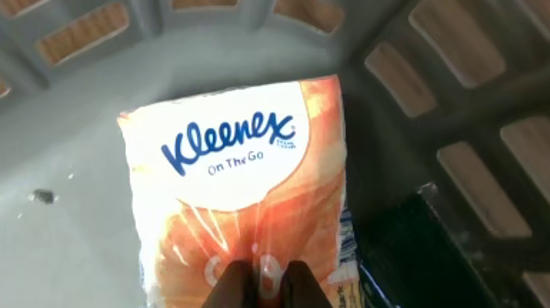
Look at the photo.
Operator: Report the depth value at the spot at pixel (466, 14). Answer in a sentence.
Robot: The spot at pixel (466, 14) sits 8 cm from the camera.
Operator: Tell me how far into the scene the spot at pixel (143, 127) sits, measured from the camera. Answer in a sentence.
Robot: From the lens, the spot at pixel (143, 127) is about 10 cm away.
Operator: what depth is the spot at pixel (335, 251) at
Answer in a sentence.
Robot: The camera sees the spot at pixel (335, 251) at a depth of 10 cm.
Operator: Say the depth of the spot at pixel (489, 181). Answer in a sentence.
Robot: The z-distance from the camera to the spot at pixel (489, 181) is 10 cm.
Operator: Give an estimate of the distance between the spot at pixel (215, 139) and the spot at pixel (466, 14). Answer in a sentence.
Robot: From the spot at pixel (215, 139) to the spot at pixel (466, 14) it is 5 cm.
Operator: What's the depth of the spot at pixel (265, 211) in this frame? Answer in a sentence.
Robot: The spot at pixel (265, 211) lies at roughly 9 cm from the camera.
